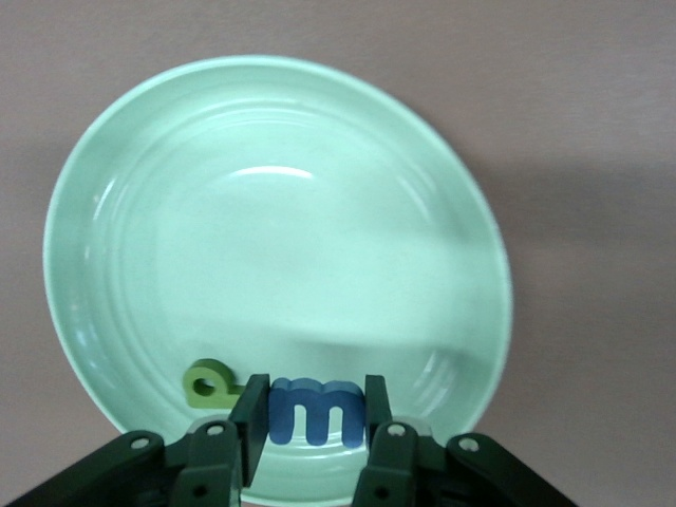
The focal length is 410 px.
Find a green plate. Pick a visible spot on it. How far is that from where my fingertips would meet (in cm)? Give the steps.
Where the fingertips would meet: pixel (315, 412), depth ≈ 16.4 cm
Green plate: pixel (259, 216), depth ≈ 18.3 cm
Forward = object depth - fingertip depth = 18.3 - 16.4 = 1.9 cm
Right of the fingertips ≈ -2.6 cm
Down from the fingertips ≈ -8.1 cm
Distance = √(forward² + right² + down²) = √(1.9² + (-2.6)² + (-8.1)²) = 8.7 cm
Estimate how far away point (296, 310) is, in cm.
19.3
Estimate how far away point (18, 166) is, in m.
0.197
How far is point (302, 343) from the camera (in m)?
0.197
